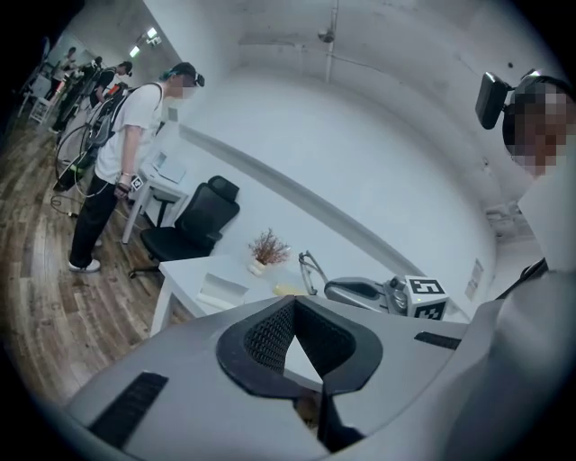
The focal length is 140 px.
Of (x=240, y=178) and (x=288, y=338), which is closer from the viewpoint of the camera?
(x=288, y=338)

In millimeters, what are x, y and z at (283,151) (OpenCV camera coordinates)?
(-74, -763, 1216)

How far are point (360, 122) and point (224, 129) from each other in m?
1.56

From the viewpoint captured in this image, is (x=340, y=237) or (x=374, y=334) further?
(x=340, y=237)

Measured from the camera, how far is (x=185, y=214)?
1153mm

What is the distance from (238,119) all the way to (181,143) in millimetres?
1024

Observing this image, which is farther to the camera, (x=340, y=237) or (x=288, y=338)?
(x=340, y=237)

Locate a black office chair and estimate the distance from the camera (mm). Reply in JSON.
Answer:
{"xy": [193, 224], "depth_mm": 1171}

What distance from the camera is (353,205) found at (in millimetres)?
1127

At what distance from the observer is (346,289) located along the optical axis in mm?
203

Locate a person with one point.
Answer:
(121,161)

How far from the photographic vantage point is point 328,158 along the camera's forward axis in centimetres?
117.9

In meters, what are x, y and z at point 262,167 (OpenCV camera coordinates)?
(-0.310, -0.660, 1.353)

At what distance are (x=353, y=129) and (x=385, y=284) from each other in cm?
160.1

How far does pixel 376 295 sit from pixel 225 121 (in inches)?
81.33

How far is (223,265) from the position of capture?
2.038 feet

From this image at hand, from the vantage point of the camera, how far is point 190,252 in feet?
3.33

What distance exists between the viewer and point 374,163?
1.14m

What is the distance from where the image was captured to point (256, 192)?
1349 millimetres
